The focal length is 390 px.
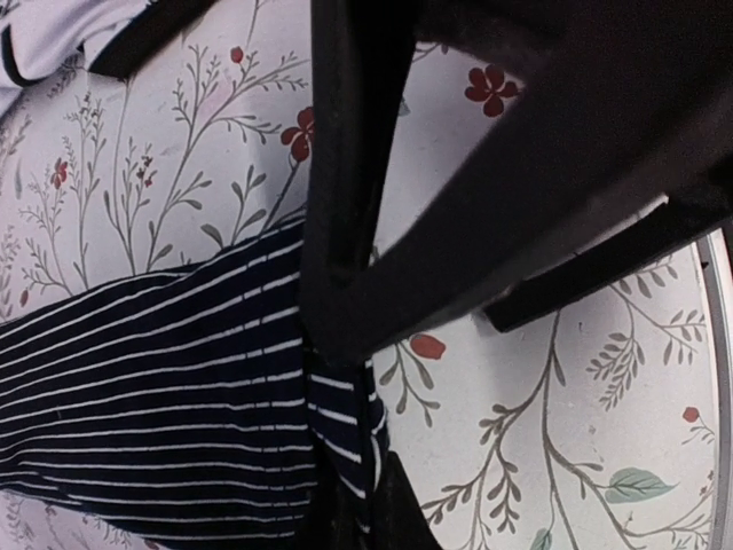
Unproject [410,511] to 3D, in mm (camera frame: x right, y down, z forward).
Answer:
(9, 46, 64)

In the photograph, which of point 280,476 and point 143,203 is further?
point 143,203

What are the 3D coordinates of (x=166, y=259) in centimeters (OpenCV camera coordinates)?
(-7.0, -0.4, 12.8)

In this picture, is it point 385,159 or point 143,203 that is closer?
point 385,159

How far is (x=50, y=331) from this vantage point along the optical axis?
12.6cm

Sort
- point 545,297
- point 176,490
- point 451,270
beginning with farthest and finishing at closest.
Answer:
point 176,490
point 545,297
point 451,270

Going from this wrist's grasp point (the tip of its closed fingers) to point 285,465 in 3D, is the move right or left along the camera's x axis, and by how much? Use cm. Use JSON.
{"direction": "left", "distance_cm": 2.4}

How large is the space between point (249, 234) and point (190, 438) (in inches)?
2.83

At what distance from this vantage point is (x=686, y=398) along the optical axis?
10.1 centimetres

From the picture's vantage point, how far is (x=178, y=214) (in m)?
0.13

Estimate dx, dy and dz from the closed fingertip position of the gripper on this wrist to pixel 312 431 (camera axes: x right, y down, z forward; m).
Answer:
(-0.015, -0.007, 0.008)

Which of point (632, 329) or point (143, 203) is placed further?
point (143, 203)

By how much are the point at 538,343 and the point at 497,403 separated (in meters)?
0.02

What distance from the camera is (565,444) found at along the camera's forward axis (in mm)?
107

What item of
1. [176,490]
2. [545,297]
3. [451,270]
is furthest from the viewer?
[176,490]

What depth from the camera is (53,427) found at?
12.2 cm

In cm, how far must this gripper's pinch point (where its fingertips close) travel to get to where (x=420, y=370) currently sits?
3.4

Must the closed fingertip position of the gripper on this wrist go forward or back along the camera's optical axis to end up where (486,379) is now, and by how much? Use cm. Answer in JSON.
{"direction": "forward", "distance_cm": 1.8}

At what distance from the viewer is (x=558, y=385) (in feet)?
0.35

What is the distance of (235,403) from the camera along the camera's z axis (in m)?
0.11

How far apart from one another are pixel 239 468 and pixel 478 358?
84 millimetres

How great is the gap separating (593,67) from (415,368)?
102 millimetres

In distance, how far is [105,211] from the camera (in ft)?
0.44

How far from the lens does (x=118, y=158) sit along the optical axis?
134 mm

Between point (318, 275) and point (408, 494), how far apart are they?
48 millimetres

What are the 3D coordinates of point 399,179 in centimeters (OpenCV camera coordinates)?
(1.1, -2.8, 11.8)

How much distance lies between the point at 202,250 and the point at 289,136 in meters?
0.05
